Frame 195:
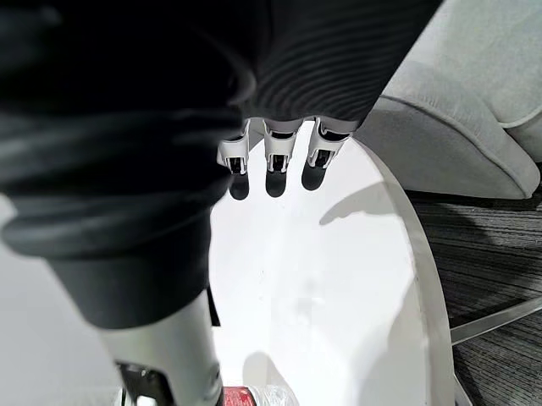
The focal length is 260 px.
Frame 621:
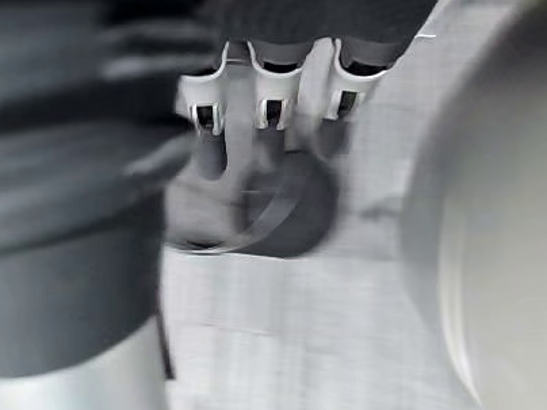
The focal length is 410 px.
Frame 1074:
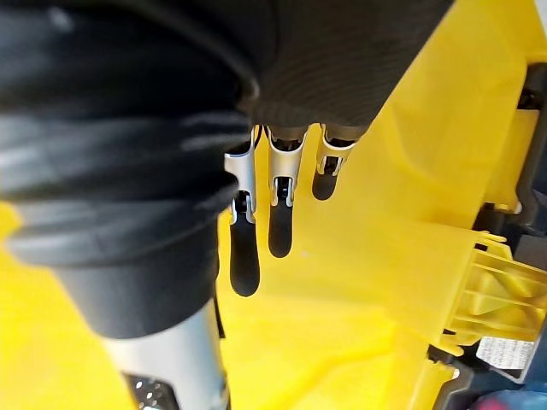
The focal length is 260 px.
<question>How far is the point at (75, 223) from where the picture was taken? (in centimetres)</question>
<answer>roughly 4.7cm</answer>
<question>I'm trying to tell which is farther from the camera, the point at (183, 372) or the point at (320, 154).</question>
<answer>the point at (320, 154)</answer>
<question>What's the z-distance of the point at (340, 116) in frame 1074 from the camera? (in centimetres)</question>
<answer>roughly 8.7cm</answer>
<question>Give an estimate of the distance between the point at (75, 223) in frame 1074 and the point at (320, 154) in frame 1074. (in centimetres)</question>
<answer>roughly 11.9cm</answer>
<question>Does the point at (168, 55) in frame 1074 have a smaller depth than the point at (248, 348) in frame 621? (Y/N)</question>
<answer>Y</answer>
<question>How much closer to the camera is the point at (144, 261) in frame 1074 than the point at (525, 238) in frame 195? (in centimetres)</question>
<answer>48.2cm</answer>
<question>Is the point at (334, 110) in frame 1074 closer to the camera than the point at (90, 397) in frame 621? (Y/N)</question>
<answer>N</answer>
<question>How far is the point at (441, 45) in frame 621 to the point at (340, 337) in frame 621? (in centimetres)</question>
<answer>roughly 47.3cm</answer>
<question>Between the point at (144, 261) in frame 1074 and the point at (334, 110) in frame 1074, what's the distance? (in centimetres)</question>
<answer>roughly 7.0cm</answer>
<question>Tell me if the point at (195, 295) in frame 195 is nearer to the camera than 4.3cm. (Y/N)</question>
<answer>N</answer>
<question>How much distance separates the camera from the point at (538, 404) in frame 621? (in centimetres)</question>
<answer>roughly 8.7cm</answer>
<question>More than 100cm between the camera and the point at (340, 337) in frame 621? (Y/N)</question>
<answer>N</answer>
